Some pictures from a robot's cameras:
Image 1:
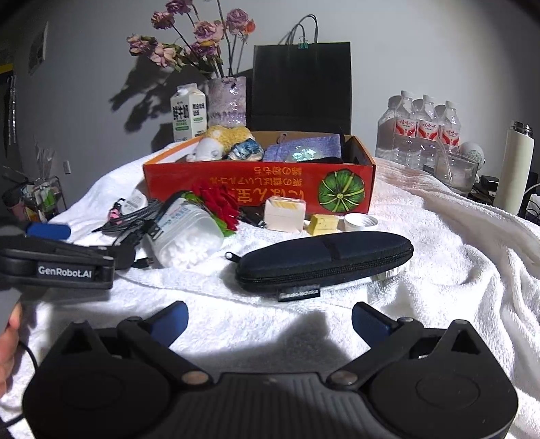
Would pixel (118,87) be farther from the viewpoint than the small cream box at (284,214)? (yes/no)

yes

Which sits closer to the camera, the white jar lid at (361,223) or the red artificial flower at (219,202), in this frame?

the red artificial flower

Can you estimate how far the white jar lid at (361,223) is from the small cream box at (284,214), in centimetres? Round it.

approximately 9 cm

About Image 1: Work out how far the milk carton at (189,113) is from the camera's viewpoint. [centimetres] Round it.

approximately 60 cm

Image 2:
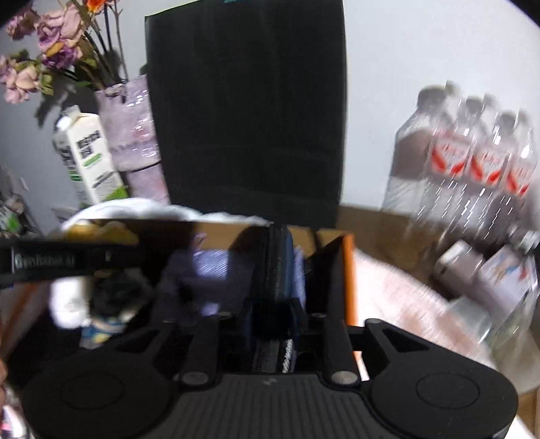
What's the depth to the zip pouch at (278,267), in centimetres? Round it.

approximately 13 cm

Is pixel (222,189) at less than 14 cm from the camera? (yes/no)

no

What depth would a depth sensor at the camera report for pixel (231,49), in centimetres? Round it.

approximately 23 cm

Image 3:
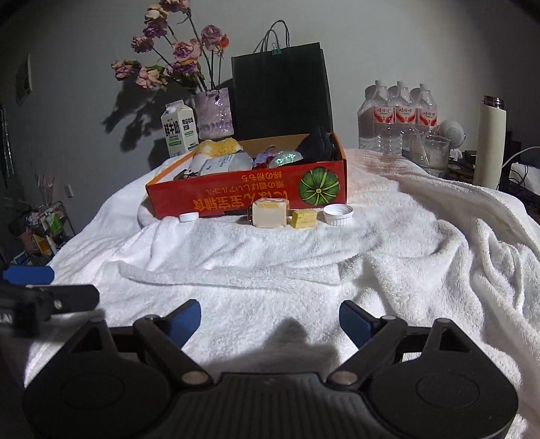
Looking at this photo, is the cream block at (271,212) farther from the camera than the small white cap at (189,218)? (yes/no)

no

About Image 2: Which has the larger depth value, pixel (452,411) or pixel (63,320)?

pixel (63,320)

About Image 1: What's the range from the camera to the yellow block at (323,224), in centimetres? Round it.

approximately 26 cm

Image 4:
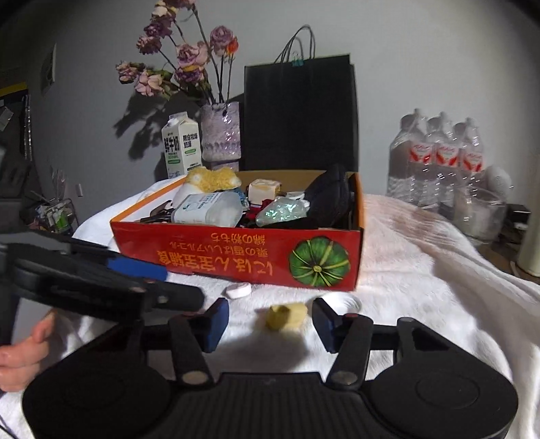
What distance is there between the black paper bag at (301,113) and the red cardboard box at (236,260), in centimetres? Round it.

approximately 36 cm

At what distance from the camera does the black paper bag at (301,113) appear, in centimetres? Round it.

approximately 49 cm

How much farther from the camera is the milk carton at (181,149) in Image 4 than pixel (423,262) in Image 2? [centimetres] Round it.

29 cm

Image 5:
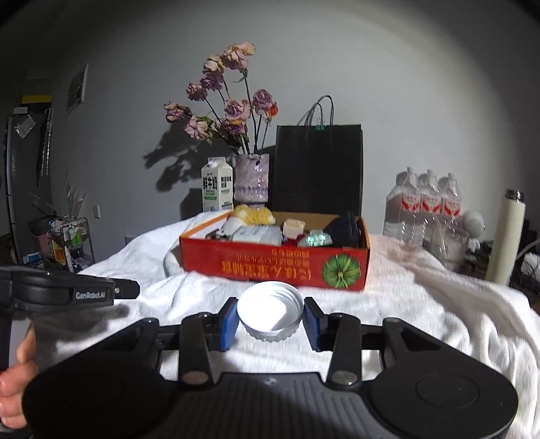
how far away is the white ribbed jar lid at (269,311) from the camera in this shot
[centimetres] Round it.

approximately 13 cm

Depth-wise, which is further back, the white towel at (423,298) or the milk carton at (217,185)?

the milk carton

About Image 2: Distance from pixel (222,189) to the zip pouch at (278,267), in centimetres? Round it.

approximately 22 cm

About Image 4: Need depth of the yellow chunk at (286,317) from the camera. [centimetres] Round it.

approximately 19 cm

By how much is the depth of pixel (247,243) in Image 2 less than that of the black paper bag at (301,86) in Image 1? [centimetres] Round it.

31 cm

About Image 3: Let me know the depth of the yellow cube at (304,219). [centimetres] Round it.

approximately 31 cm

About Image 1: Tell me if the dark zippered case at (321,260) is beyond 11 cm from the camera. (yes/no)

yes

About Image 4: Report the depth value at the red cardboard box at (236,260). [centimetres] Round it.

approximately 25 cm

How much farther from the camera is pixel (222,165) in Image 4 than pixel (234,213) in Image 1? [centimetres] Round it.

37 cm

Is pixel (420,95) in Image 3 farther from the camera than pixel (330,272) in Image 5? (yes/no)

yes

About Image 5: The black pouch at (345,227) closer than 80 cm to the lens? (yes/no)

yes

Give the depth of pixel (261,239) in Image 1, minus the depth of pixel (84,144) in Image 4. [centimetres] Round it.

-82 cm

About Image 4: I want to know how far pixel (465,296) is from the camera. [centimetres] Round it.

approximately 19 cm

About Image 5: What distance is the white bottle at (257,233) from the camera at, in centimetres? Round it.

approximately 46 cm

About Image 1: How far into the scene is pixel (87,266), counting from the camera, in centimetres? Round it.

approximately 13 cm

